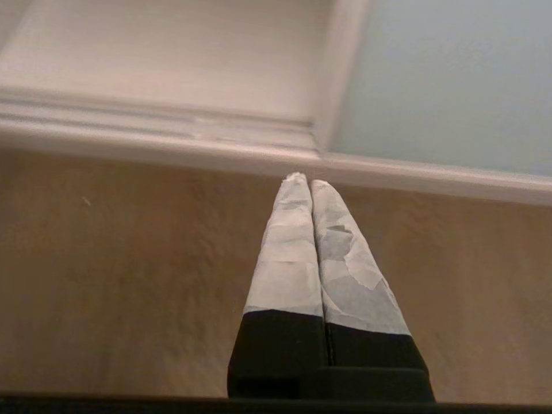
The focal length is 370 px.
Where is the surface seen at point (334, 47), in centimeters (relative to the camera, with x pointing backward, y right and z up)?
(-55.5, 8.8, 23.8)

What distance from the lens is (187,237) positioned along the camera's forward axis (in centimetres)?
77.2

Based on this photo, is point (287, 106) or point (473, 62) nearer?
point (473, 62)

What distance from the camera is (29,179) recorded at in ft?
2.664

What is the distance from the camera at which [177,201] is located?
806mm

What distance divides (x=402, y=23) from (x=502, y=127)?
0.301 m

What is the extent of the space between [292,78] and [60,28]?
0.584 meters

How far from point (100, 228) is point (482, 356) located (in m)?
0.796

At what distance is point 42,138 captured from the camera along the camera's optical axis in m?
0.807

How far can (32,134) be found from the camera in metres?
0.799

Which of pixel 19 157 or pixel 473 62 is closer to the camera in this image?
pixel 473 62

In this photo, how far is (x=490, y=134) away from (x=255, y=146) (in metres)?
0.447

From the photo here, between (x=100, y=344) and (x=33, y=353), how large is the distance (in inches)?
4.65

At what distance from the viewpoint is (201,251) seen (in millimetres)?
760

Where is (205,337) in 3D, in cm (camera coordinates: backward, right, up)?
(-68.9, -13.1, -24.2)

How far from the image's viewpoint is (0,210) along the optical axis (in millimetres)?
778

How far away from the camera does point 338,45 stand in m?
0.538

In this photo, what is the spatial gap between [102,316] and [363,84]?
2.046ft

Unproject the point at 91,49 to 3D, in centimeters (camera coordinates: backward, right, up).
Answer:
(-87.4, -43.8, 37.4)

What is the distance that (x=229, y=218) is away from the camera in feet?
2.605
